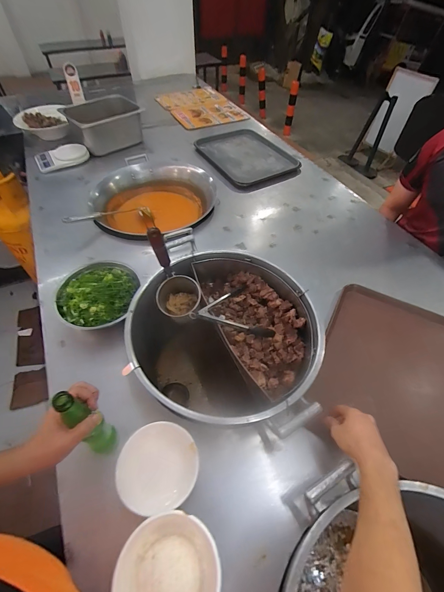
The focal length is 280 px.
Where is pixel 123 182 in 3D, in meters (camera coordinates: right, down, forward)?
(-0.454, -0.522, 1.270)

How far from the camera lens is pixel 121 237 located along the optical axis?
1.004 m

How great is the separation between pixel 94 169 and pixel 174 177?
427 mm

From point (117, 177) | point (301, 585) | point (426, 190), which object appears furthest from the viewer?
point (117, 177)

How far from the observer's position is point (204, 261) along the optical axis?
2.722 feet

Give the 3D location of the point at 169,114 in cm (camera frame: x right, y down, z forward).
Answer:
(-35.4, -121.6, 185.2)

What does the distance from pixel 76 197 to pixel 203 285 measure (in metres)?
0.706

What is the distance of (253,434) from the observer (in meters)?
0.594

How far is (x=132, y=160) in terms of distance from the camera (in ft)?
4.319

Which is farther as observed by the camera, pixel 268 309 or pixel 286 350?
pixel 268 309

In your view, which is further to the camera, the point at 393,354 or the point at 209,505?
the point at 393,354

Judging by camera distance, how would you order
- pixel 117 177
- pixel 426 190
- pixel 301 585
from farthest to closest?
pixel 117 177
pixel 426 190
pixel 301 585

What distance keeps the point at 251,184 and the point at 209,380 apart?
2.725 feet

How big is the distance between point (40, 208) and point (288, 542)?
53.01 inches

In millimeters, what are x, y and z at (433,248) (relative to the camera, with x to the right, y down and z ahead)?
(773, -174, 1009)

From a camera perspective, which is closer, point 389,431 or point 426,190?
point 389,431

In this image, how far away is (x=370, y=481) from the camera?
39.3cm

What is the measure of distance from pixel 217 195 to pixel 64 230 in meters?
0.587

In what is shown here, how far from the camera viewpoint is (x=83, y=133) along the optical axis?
132.9 cm

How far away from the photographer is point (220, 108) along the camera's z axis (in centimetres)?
177.9

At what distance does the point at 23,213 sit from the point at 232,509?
201.0cm

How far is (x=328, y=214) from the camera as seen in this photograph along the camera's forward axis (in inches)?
42.05

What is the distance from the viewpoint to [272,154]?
4.385 feet
